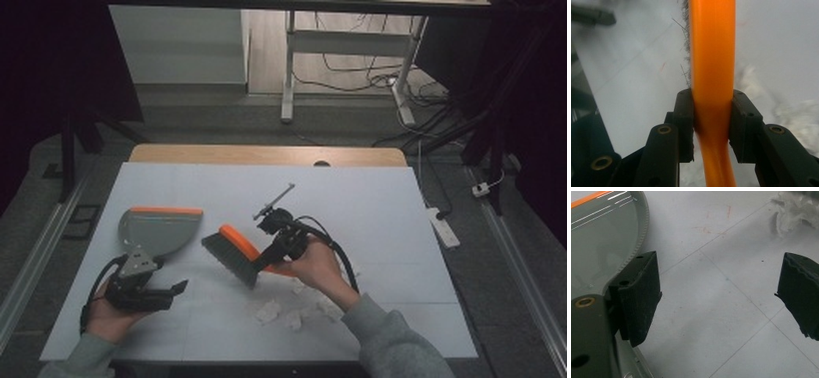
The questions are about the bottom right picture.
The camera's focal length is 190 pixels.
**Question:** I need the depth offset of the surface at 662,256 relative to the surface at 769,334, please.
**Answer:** 0.040 m

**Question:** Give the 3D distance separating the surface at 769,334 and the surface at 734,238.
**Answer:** 0.098 m

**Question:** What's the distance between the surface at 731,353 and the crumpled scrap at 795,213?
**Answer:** 0.163 m

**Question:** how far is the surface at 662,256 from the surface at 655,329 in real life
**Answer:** 0.070 m

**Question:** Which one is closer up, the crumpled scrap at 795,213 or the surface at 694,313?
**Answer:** The surface at 694,313

